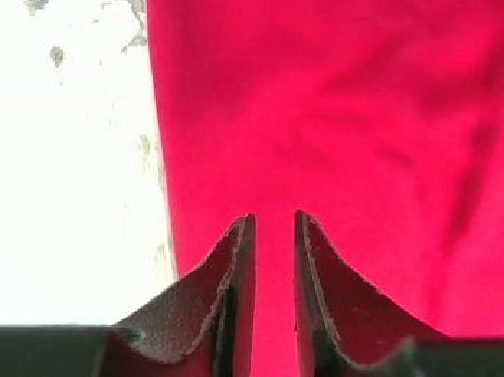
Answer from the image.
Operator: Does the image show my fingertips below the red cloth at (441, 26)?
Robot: yep
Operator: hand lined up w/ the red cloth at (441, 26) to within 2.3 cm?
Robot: nope
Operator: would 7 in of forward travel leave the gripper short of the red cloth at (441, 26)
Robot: nope
